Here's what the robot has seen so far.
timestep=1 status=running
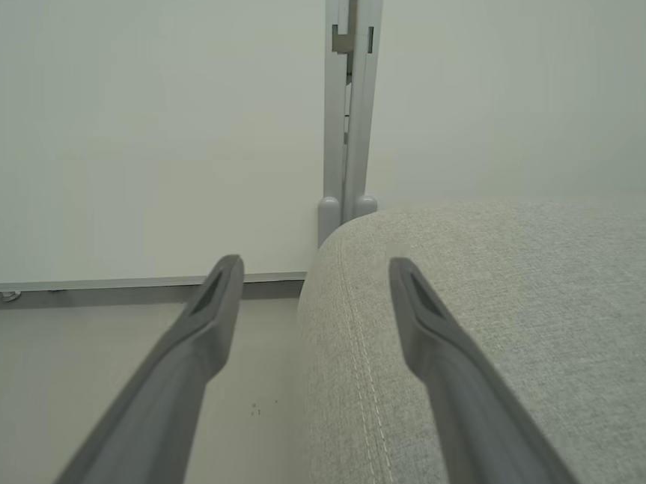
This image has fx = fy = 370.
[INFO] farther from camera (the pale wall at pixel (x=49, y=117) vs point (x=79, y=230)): point (x=79, y=230)
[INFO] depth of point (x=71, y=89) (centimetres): 51.9
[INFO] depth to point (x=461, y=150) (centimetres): 63.3
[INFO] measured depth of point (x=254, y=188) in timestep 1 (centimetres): 63.1
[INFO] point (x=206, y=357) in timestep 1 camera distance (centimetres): 8.4
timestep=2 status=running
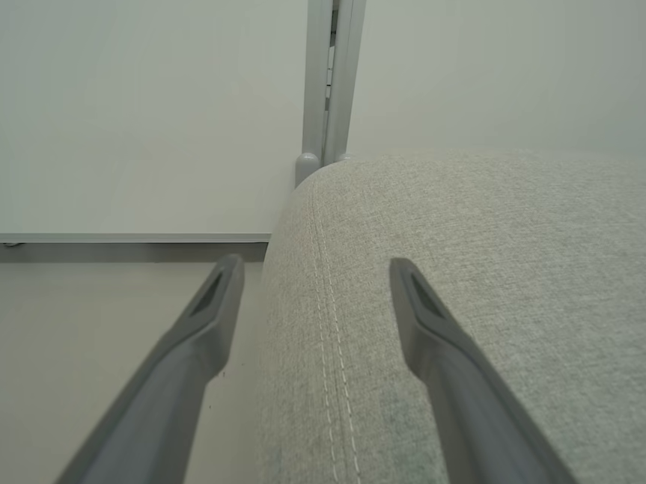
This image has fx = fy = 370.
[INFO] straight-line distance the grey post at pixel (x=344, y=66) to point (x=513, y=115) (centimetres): 29.6
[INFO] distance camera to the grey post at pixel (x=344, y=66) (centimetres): 54.1
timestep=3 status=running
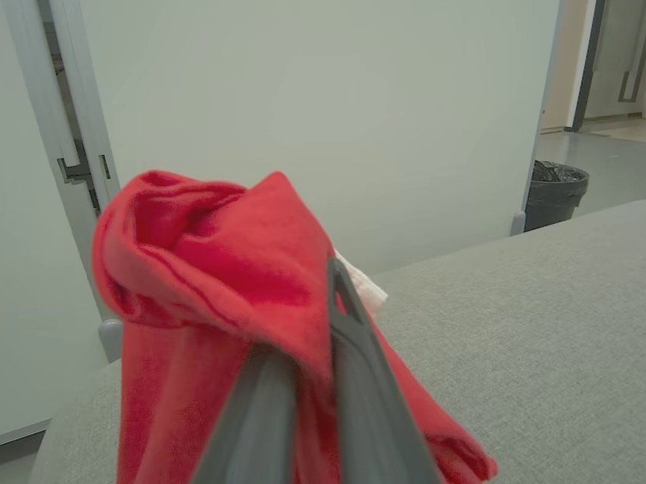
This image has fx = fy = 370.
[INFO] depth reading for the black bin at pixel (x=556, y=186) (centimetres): 106.5
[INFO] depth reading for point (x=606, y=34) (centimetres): 328.4
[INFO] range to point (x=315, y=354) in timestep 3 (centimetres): 7.7
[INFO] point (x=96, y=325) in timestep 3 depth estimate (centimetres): 58.9
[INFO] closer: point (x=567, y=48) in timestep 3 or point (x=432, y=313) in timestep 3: point (x=432, y=313) in timestep 3
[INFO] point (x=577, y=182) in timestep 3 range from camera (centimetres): 107.9
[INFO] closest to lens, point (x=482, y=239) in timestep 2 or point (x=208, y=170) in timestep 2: point (x=482, y=239) in timestep 2
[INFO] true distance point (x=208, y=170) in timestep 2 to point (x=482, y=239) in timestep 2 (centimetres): 50.5
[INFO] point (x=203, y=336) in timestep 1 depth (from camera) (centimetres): 8.2
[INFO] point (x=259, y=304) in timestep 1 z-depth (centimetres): 76.1
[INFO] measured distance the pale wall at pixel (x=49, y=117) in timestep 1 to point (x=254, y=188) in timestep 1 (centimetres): 33.6
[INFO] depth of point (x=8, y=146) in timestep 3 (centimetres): 45.4
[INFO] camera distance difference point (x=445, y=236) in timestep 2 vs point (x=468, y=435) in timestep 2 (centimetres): 13.9
